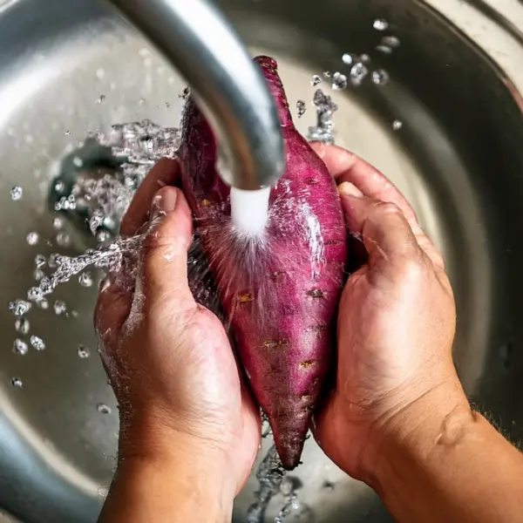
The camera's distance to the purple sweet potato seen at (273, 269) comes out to 18 inches.
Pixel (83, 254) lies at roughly 25 inches from the camera.
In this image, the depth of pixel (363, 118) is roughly 27 inches.
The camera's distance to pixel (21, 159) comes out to 25 inches.
